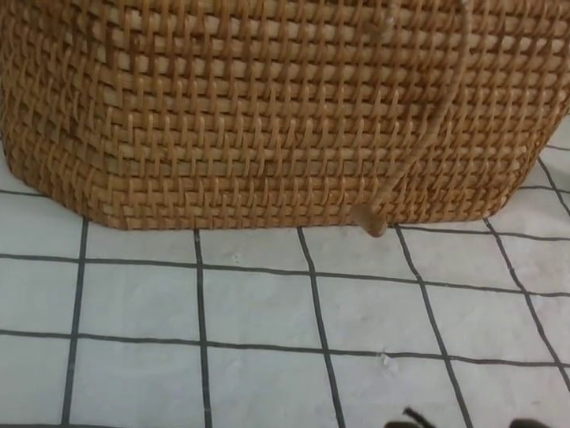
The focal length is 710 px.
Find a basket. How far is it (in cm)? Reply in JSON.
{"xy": [204, 113], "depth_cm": 27.4}
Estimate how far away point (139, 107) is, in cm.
26.8
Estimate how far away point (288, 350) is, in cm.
27.7
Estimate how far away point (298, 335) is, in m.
0.28
